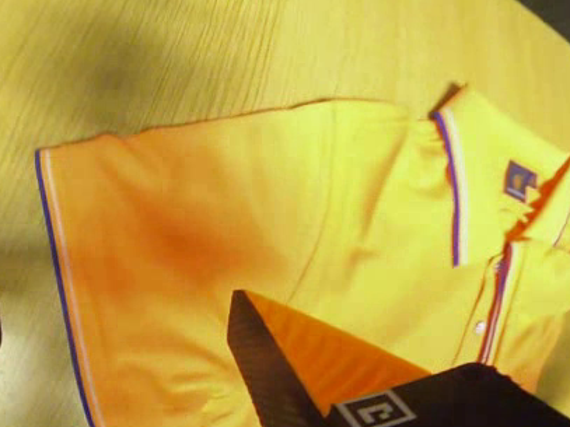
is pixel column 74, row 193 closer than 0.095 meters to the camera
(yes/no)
no
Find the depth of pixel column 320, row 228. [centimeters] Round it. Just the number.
23
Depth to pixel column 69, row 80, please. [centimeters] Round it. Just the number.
18
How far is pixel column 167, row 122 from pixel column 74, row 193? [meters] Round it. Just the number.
0.06
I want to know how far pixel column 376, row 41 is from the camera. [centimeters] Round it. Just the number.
26
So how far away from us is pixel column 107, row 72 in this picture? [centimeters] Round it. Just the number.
19
